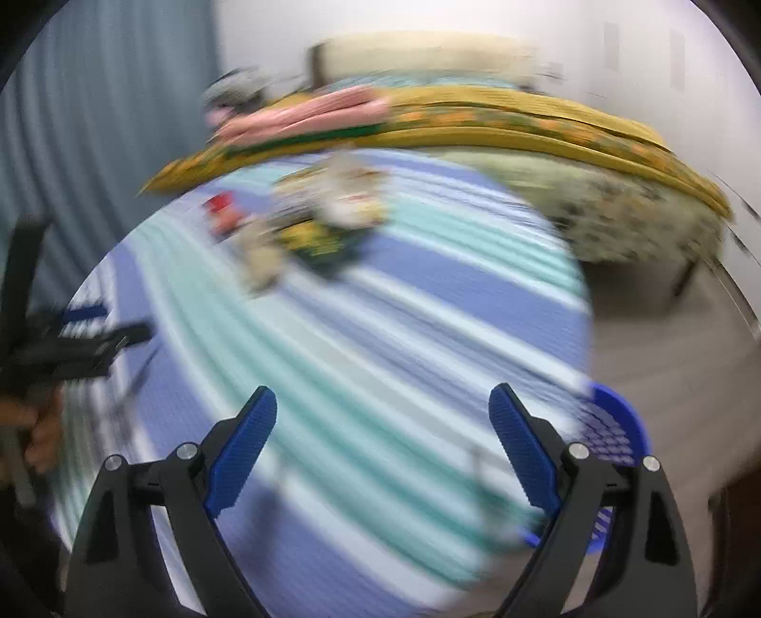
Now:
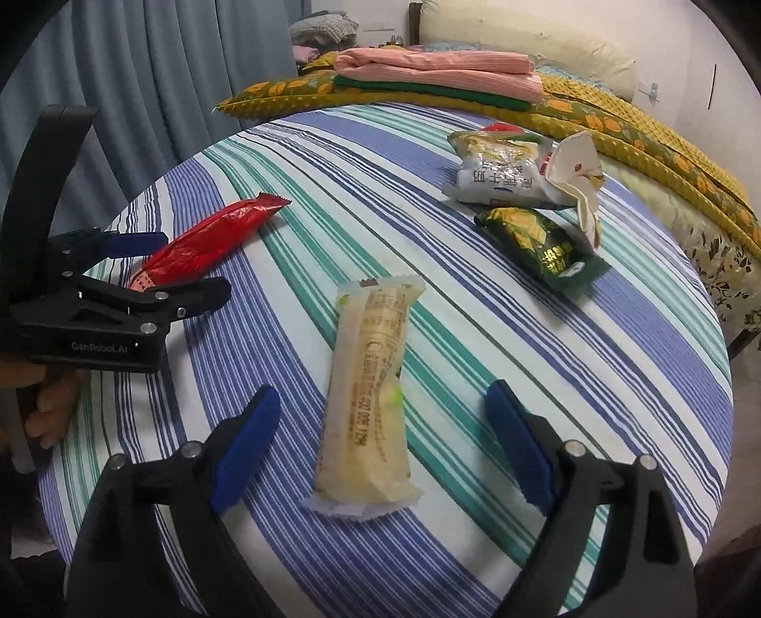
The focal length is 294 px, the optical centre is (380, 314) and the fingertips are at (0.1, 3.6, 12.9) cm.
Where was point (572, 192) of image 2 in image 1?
[326, 196]
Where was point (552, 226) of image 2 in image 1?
[323, 225]
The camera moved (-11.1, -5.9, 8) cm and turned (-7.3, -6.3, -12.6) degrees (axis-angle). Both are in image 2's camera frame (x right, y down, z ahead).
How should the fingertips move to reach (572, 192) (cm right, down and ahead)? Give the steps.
Match in image 1: (326, 196)
Lens distortion: too large to triangulate
Depth by eye: about 13.5 cm
Right of the camera: about 11.4 cm
Down from the camera: about -7.3 cm
From the fingertips = (right, down, depth) - fingertips = (11.4, -7.3, 13.5) - (0.1, 3.6, 12.9) = (11.3, -10.9, 0.6) cm
If I closed now, would that point be between the fingertips? no
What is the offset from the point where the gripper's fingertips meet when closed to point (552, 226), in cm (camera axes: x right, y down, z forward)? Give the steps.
Match in image 1: (323, 225)
Lens distortion: too large to triangulate
Depth by eye: about 15.6 cm
Right of the camera: about 10.9 cm
Down from the camera: about -5.6 cm
From the fingertips = (right, down, depth) - fingertips = (10.9, -5.6, 15.6) - (0.1, 3.6, 12.9) = (10.8, -9.2, 2.7) cm
If I closed now, would that point be between the fingertips? no
